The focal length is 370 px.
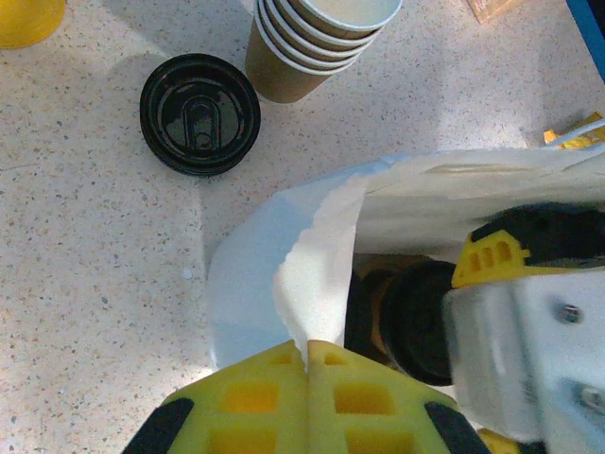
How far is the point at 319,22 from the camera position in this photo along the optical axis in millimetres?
218

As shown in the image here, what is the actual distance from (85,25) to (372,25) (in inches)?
9.33

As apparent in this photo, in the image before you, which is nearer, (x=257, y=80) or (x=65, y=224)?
(x=65, y=224)

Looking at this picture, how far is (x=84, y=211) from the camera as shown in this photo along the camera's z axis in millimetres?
283

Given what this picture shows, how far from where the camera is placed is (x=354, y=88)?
385mm

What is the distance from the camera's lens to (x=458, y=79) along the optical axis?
43.9 centimetres

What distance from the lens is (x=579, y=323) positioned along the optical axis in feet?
0.298

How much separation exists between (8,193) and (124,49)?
0.481 ft

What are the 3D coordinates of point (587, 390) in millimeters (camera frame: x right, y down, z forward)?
(68, 39, 88)

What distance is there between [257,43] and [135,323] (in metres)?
0.235

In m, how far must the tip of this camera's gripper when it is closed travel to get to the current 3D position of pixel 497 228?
0.128

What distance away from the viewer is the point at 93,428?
0.882 feet

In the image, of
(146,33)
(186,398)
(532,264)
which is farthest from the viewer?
(146,33)

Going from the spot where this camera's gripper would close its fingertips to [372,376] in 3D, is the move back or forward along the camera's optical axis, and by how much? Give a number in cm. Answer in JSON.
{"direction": "back", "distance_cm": 2.2}

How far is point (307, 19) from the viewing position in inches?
8.69

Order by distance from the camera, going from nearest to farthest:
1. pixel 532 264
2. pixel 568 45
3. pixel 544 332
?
pixel 544 332, pixel 532 264, pixel 568 45

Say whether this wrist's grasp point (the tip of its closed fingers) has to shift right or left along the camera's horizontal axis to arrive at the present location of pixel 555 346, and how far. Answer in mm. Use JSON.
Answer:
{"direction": "right", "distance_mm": 60}

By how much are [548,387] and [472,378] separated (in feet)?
0.067

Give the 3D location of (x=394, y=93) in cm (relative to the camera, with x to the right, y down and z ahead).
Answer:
(10.1, -14.6, 40.3)

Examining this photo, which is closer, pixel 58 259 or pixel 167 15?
pixel 58 259

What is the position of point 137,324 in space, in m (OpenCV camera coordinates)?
(-0.130, 0.077, 0.288)

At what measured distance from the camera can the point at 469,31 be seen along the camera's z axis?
45.5 centimetres

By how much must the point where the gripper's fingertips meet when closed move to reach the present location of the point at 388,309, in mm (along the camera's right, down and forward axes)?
(59, 24, 165)

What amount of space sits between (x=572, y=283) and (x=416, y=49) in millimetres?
396

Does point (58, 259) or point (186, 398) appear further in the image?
point (58, 259)

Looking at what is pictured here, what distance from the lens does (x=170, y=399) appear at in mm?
64

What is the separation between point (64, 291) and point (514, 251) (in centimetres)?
29.7
